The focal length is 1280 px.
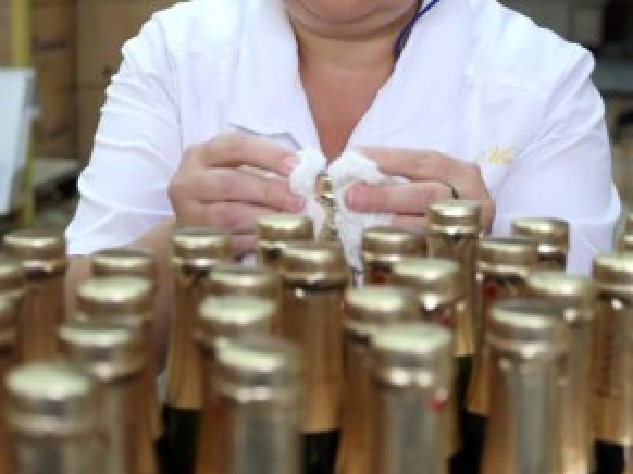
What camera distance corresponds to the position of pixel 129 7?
451cm

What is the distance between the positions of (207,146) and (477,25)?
40 cm

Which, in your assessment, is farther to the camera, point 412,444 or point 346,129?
point 346,129

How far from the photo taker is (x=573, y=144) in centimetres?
122

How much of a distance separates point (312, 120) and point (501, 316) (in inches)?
31.1

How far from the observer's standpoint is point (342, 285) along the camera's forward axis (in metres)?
0.57

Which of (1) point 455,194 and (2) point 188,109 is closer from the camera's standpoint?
(1) point 455,194

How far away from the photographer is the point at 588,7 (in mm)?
9626

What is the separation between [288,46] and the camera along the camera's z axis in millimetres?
1241

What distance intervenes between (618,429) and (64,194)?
3.94m

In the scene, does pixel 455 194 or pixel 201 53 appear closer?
pixel 455 194

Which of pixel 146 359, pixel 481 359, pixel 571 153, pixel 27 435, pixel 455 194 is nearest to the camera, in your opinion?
pixel 27 435

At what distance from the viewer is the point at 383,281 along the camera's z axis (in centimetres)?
62

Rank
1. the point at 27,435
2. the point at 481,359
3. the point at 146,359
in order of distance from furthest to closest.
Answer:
1. the point at 481,359
2. the point at 146,359
3. the point at 27,435

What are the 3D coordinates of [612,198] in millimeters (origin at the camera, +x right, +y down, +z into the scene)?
(282, -37, 1232)

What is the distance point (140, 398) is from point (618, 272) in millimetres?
210

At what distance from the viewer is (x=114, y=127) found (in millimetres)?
1246

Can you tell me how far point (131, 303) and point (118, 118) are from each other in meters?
0.77

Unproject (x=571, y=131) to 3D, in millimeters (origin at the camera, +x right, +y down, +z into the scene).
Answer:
(243, -101, 1226)

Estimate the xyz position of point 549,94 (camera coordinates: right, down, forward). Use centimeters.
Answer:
(22, -14, 123)

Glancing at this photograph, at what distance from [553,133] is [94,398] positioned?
0.90m

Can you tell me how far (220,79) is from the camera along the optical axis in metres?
1.27

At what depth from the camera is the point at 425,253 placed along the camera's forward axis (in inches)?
25.6
